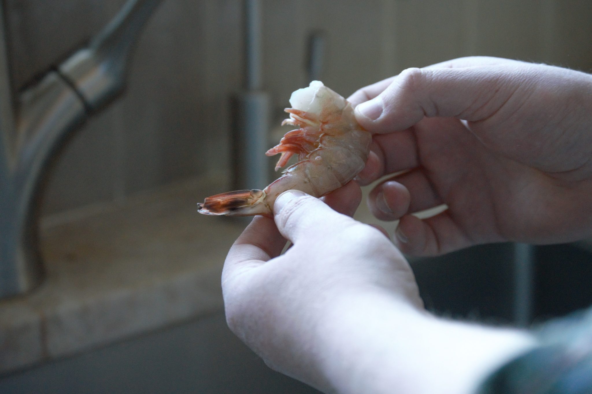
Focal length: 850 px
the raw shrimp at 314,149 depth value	39.8 cm
